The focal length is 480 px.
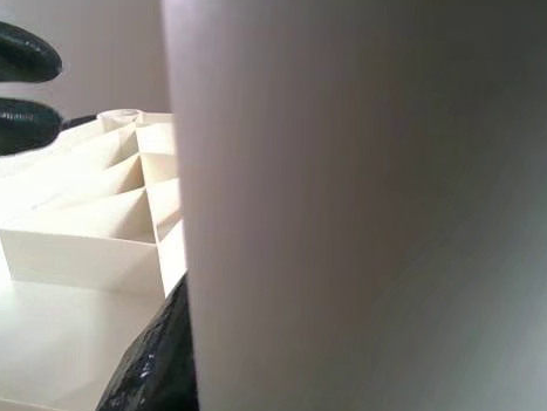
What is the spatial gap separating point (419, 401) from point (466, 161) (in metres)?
0.033

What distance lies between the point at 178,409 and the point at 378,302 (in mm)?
30

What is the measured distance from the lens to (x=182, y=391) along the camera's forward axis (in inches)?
2.51

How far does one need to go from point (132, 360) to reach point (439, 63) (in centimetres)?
5.6

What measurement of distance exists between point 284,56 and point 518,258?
3.5 centimetres

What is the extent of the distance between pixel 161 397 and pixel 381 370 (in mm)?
29

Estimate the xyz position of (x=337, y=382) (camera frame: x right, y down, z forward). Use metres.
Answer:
(0.009, 0.023, 0.061)

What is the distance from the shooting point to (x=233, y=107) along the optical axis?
0.186 ft

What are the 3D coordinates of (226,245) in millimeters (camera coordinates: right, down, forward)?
(-6, 5, 62)

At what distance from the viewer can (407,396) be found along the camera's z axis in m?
0.061

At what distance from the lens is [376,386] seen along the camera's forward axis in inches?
2.39

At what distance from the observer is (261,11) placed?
51 mm

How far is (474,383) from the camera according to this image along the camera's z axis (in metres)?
0.059

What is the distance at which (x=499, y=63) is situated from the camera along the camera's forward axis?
0.046 m

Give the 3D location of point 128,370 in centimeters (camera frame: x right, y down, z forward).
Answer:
(-2.0, 2.3, 6.6)

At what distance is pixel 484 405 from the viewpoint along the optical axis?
0.197ft

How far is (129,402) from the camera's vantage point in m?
0.062
